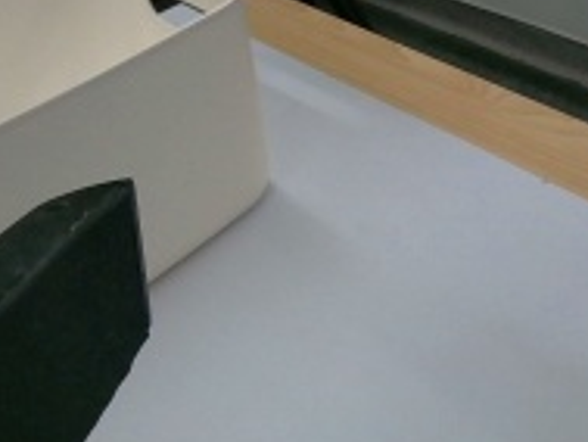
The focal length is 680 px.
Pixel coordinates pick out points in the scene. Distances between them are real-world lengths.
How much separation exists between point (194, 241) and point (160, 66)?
0.12 meters

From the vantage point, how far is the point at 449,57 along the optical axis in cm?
163.3

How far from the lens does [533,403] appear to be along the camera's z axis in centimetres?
32.3

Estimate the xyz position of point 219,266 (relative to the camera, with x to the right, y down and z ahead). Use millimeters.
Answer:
(-42, 26, 417)

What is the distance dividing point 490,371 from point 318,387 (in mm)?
87

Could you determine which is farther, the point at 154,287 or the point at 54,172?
the point at 154,287

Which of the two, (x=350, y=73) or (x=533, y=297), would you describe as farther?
(x=350, y=73)

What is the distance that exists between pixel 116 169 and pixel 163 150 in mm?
27

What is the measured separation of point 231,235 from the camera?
43.3cm

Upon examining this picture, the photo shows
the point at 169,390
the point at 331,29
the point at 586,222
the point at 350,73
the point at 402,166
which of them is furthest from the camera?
the point at 331,29

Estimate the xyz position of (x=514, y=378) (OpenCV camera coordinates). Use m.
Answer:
(0.111, 0.079, 0.335)

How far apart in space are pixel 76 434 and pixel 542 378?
295mm

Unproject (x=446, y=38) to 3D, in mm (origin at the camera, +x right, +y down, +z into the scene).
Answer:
(395, -472, 1689)

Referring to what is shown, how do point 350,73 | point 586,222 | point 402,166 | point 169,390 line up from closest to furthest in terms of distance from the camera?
point 169,390 → point 586,222 → point 402,166 → point 350,73

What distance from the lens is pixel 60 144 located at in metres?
0.31

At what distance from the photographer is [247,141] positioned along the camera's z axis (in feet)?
1.31

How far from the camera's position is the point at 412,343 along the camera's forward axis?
1.174 ft

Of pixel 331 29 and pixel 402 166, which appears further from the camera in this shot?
pixel 331 29

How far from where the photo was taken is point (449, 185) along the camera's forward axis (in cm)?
43.5

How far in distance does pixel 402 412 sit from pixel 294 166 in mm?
197

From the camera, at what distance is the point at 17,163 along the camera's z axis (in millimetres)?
303

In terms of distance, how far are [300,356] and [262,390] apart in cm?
2.6

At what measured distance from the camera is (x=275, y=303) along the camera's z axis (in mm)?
390
